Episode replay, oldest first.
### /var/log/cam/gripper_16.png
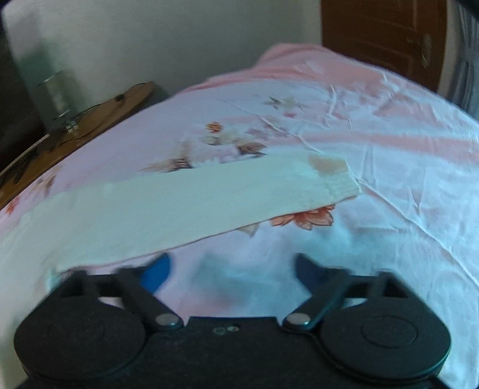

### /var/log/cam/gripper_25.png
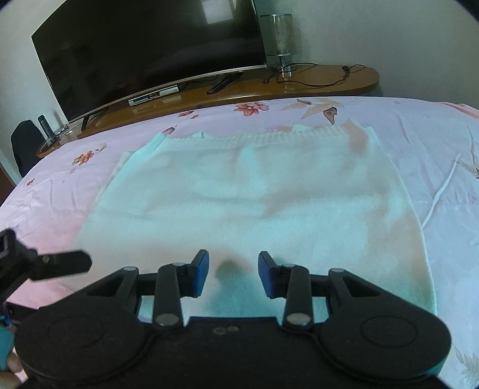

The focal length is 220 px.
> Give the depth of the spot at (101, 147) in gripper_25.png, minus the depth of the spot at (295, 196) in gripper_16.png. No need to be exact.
0.23 m
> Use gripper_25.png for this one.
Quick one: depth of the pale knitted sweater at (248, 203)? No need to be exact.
~0.24 m
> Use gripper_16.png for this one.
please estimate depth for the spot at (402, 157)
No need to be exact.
~0.25 m
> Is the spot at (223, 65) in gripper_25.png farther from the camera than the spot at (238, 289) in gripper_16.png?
Yep
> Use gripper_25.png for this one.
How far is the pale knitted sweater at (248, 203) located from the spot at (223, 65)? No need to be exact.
~0.79 m
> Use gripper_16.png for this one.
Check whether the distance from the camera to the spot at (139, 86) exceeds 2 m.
Nope
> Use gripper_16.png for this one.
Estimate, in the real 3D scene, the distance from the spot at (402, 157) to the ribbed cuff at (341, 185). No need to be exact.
~0.13 m
